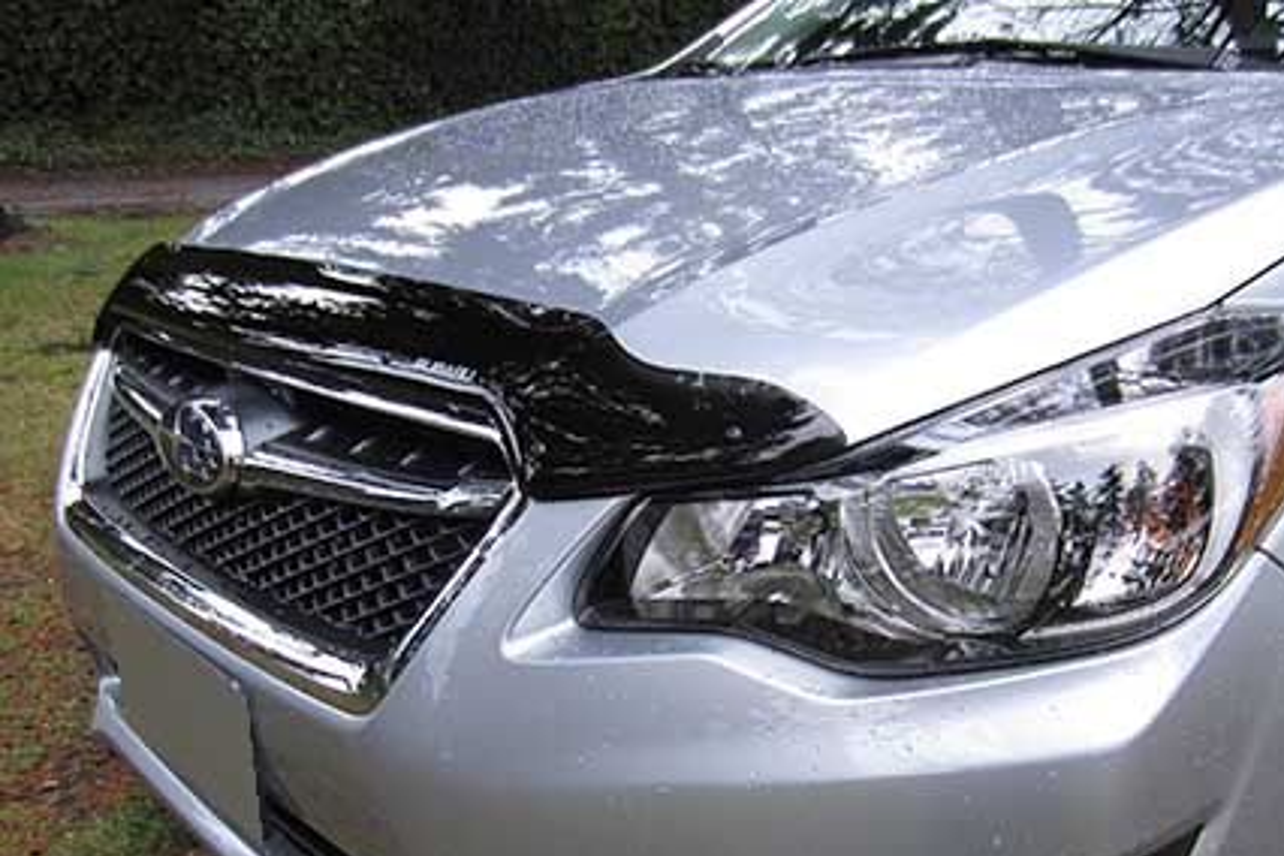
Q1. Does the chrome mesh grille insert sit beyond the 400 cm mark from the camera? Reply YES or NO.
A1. NO

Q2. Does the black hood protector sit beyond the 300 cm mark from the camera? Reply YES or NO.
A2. NO

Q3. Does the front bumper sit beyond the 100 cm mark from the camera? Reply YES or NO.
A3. YES

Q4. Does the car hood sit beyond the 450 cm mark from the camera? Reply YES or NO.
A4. NO

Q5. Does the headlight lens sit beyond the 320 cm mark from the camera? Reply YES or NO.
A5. NO

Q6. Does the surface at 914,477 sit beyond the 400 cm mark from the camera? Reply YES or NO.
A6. NO

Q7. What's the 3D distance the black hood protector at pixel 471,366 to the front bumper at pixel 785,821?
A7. approx. 50 cm

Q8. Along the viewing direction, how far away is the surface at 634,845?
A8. approx. 180 cm

